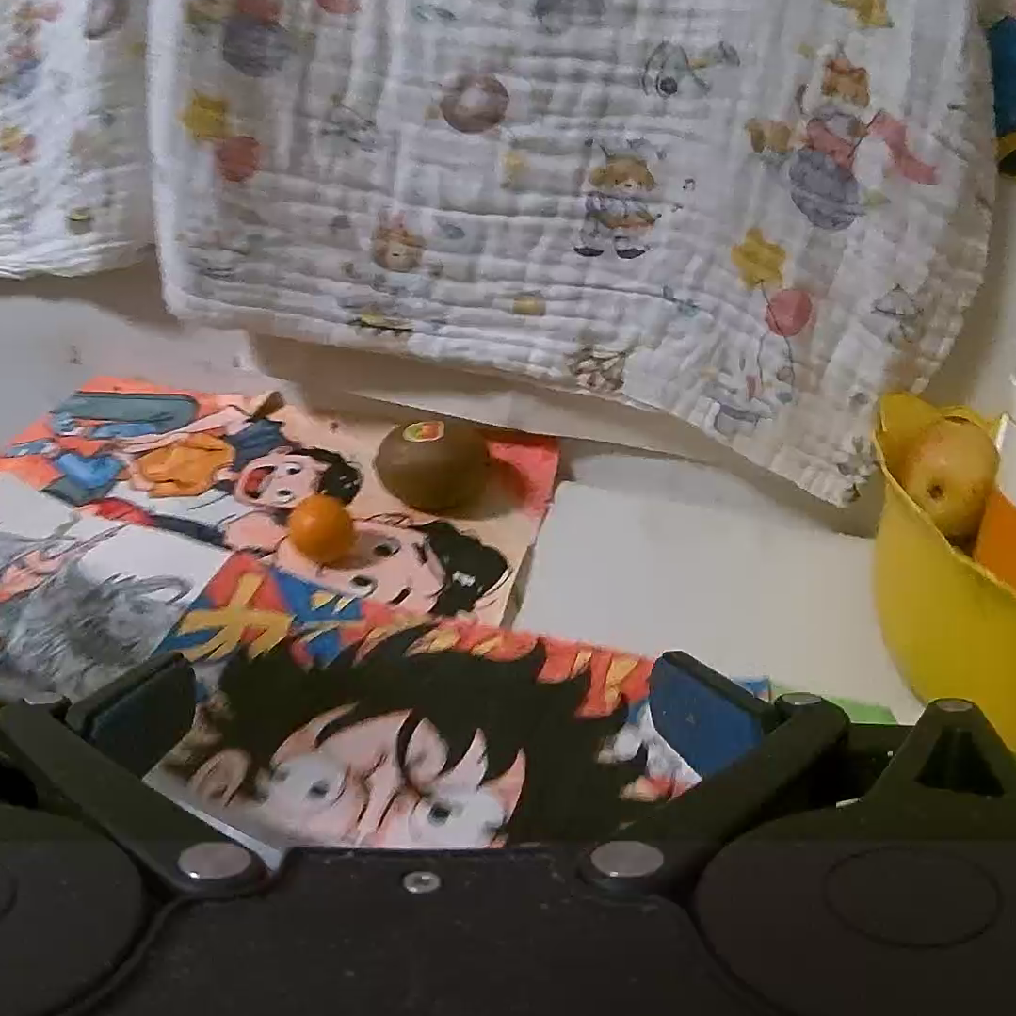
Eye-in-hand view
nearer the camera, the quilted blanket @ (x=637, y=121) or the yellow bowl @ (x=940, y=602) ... yellow bowl
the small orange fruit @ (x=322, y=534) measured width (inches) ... 1.4
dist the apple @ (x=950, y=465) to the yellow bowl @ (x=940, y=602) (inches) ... 3.0
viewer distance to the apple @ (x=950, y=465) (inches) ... 10.1
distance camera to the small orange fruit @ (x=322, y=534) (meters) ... 0.348
